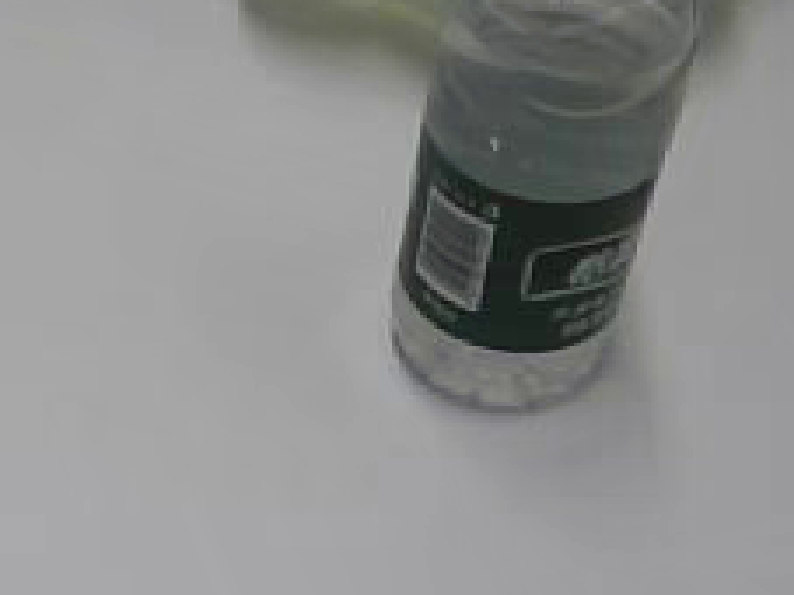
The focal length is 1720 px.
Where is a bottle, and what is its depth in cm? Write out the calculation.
Position in the image: (568, 36)
Edge pixels: (446, 34), (679, 95)
Size in the image = √((679 − 446)² + (95 − 34)²) = 241 px
Real size ≈ 5.4 cm
Depth = focal length × real size ÷ size in the image = 1720 × 5.4 ÷ 241 = 38.5 cm
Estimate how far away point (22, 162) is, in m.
0.521
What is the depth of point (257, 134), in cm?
53.0
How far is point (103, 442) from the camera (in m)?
0.449
